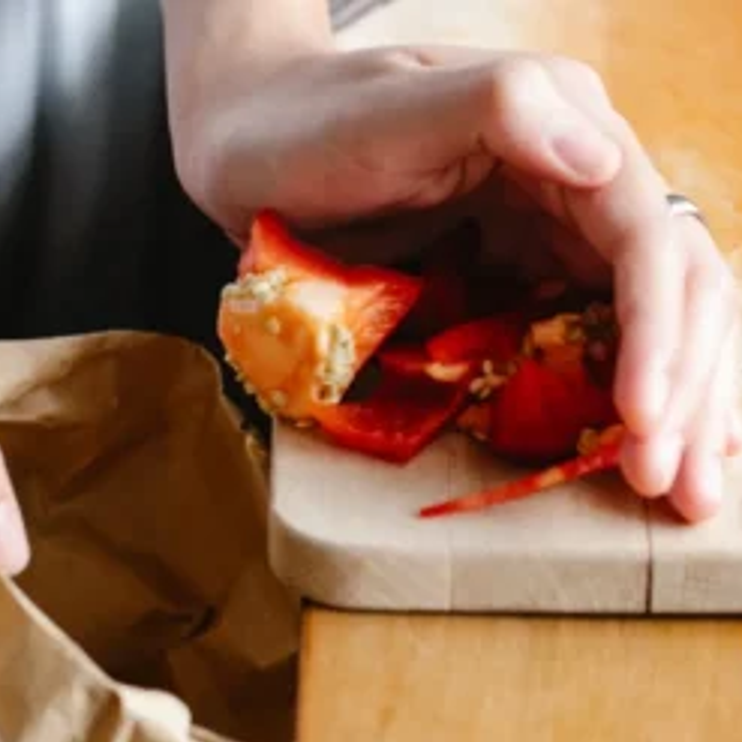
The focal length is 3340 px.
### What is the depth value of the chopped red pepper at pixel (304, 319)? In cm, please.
93.9 cm

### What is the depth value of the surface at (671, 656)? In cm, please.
90.7 cm

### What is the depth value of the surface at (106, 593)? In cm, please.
99.3 cm

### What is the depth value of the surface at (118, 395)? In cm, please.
98.8 cm

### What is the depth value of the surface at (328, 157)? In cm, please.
97.3 cm

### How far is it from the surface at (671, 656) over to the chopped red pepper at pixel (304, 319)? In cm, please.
14.1 cm

